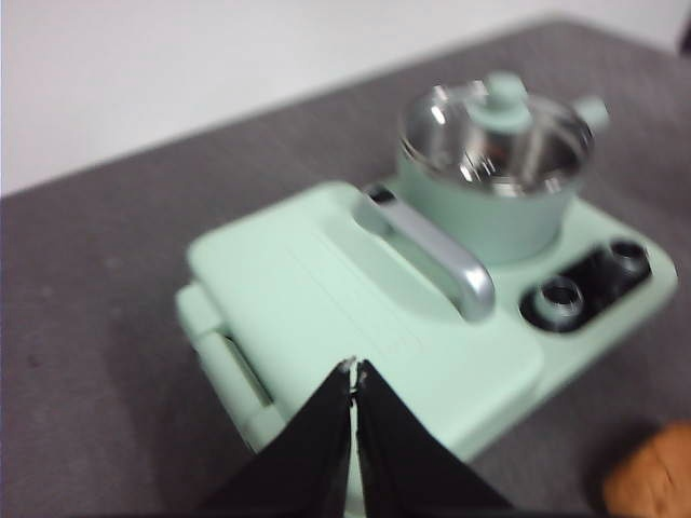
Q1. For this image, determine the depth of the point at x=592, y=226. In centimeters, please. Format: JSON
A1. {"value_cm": 45.3}

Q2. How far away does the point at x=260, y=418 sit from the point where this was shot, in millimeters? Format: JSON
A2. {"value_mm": 306}

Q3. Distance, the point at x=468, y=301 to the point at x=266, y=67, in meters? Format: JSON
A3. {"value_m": 0.526}

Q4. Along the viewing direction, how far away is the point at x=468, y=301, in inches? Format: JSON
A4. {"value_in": 13.0}

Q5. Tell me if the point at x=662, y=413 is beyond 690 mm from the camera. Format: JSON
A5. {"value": false}

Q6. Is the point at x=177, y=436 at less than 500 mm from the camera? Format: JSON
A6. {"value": true}

